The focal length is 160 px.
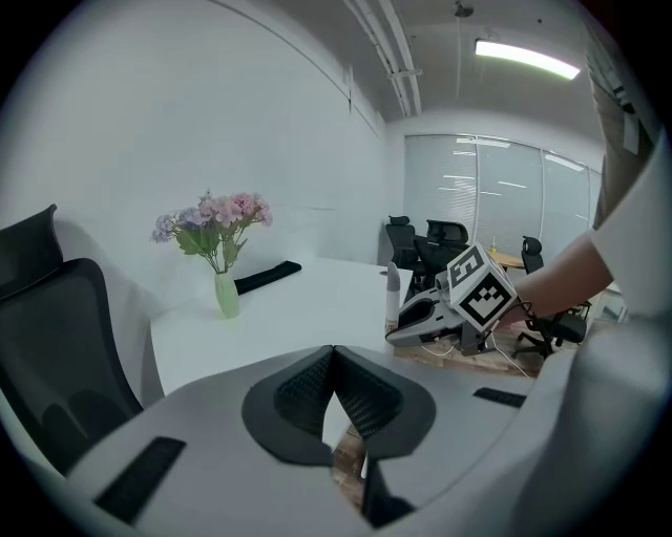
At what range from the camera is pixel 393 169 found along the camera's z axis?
2.003m

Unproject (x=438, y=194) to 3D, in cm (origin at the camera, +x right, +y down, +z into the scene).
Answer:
(144.5, -101.3, 183.5)

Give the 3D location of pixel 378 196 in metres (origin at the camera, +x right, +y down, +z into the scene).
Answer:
(0.572, -0.907, 1.870)

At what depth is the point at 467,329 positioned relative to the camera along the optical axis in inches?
6.38

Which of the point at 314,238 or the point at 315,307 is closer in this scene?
the point at 315,307

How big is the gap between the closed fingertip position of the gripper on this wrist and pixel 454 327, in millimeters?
159

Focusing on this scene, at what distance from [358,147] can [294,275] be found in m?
1.320

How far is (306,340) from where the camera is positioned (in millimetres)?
312

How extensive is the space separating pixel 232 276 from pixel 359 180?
1332 millimetres

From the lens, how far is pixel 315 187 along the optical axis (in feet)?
2.874

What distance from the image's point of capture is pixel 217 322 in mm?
344

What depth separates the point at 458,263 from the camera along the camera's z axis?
0.189m

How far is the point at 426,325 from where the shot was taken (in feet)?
0.653

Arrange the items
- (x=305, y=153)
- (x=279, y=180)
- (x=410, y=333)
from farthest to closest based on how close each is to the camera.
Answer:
(x=305, y=153) > (x=279, y=180) > (x=410, y=333)

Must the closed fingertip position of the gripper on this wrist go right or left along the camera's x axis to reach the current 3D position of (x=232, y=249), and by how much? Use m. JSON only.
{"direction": "left", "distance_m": 0.239}

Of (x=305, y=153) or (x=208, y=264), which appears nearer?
(x=208, y=264)

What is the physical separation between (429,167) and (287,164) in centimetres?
210.7

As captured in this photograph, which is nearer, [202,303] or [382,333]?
[382,333]

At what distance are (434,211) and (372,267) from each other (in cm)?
185.3

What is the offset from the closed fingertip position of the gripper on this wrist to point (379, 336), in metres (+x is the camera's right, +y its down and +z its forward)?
(0.092, 0.096, 0.212)

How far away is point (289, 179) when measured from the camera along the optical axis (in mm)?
703

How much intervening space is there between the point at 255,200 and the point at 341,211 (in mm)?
921

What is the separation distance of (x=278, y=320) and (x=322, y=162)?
0.947 meters

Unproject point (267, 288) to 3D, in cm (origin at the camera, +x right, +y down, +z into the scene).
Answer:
(-24.1, 7.7, 55.0)

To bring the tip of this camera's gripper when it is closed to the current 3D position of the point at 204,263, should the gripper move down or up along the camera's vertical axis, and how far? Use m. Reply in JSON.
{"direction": "up", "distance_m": 0.067}

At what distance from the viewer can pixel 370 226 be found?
1781 mm

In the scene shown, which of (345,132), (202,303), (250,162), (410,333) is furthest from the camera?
(345,132)
